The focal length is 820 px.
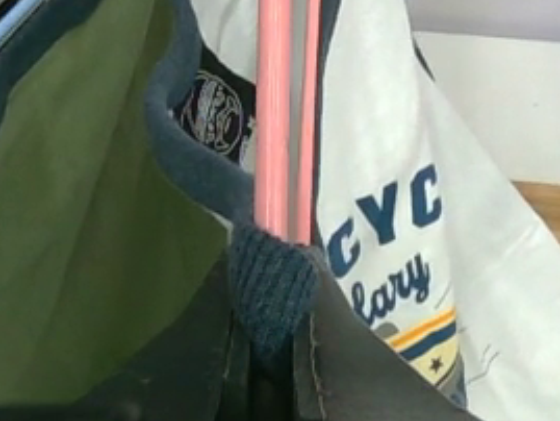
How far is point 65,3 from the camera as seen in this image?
0.874ft

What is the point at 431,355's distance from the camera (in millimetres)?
379

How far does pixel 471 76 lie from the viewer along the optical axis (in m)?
0.744

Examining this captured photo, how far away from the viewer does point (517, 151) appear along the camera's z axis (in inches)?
28.08

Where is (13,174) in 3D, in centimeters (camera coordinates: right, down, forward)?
(-8.8, -1.2, 26.8)

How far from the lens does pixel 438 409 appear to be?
0.080 metres

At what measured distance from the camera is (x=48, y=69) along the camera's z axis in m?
0.272

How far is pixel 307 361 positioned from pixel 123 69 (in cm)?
22.8

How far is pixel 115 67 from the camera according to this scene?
0.968 feet

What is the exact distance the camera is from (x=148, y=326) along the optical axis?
424mm

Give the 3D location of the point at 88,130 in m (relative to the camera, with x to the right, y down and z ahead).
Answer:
(-0.070, -0.030, 0.296)

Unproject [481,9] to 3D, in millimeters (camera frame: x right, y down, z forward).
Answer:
(188, -188, 751)

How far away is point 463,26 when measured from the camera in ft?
2.530
